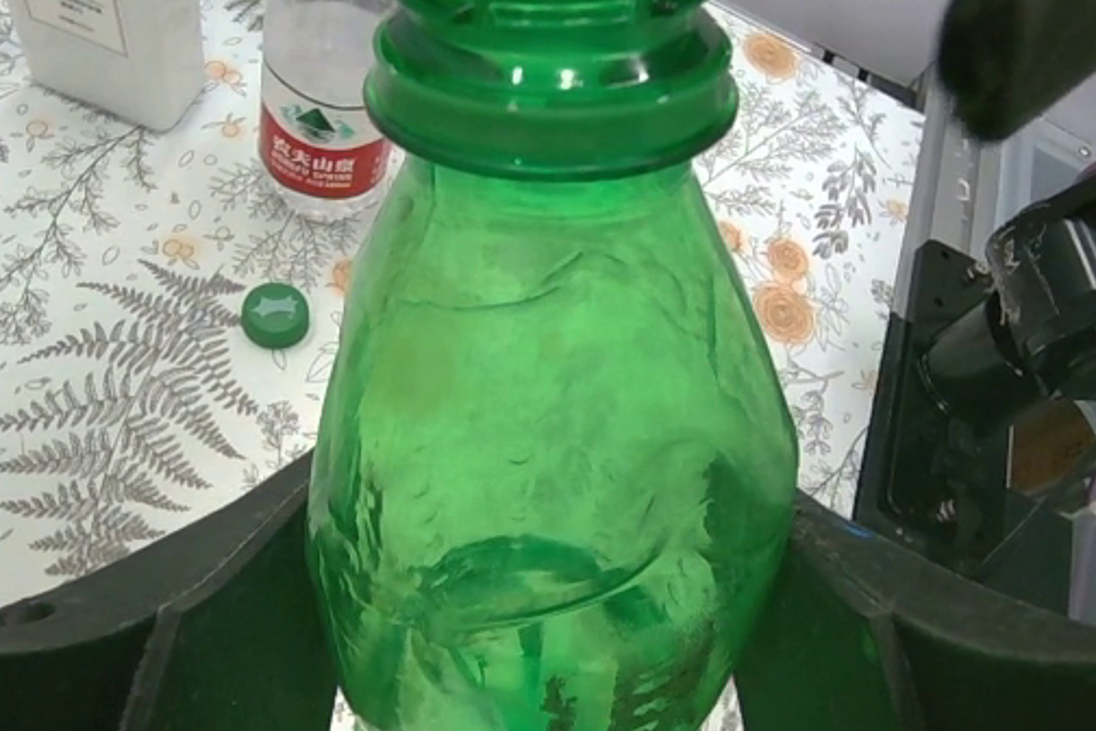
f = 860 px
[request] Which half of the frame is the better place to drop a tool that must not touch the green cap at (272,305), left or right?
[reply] right
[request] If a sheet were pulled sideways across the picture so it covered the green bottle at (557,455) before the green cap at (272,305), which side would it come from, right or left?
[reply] right
